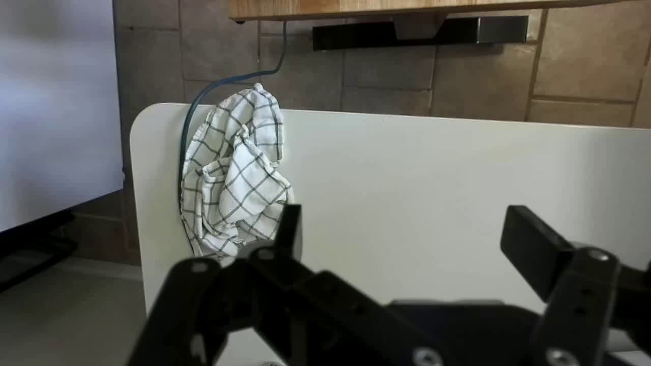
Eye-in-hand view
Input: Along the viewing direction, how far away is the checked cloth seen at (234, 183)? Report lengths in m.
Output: 0.603 m.
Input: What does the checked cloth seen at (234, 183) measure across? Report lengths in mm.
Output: 170 mm.
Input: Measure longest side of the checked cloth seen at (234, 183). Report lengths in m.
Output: 0.265 m.
